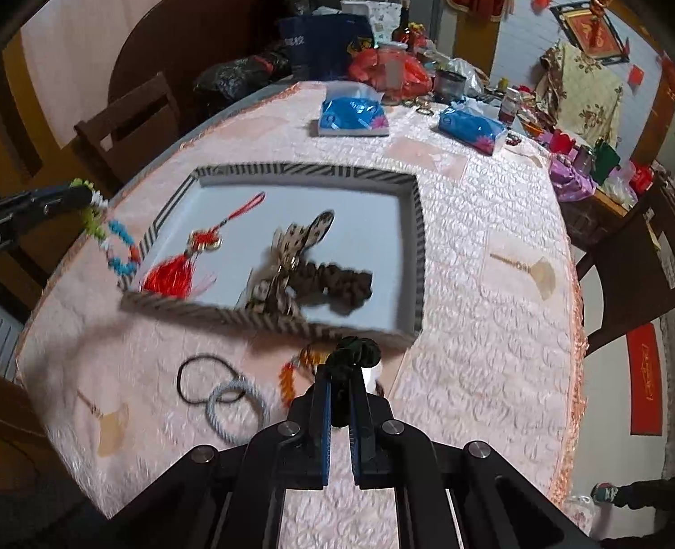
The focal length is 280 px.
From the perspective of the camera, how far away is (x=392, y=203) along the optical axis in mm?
355

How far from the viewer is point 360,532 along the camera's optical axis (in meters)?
0.147

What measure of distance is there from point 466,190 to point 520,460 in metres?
0.374

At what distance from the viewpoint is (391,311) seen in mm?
264

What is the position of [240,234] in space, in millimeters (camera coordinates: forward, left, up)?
(327, 120, 51)

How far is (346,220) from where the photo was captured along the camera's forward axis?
33.6 centimetres

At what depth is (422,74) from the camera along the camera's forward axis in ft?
1.826

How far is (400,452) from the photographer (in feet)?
0.201

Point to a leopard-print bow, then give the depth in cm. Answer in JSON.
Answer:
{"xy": [294, 249], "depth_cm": 27.1}

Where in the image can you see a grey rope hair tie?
(235,409)

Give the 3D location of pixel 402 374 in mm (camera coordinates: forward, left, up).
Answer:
(229, -58, -87)

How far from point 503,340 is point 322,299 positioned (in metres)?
0.194

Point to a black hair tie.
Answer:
(204, 375)

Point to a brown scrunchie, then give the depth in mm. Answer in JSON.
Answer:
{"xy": [339, 282], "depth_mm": 260}

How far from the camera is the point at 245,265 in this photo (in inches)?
11.74

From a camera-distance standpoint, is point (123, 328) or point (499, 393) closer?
point (499, 393)

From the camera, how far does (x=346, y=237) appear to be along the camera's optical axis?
32.0 centimetres

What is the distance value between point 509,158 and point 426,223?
0.349m

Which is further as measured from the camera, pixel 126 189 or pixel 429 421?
pixel 126 189

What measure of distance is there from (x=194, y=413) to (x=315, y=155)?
0.416m

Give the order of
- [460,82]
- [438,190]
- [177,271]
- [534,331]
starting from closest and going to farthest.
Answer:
[534,331]
[177,271]
[438,190]
[460,82]

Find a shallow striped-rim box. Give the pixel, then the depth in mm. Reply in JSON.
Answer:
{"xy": [419, 235], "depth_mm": 288}

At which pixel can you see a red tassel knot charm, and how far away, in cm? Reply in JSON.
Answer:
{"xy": [172, 273], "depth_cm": 28.1}
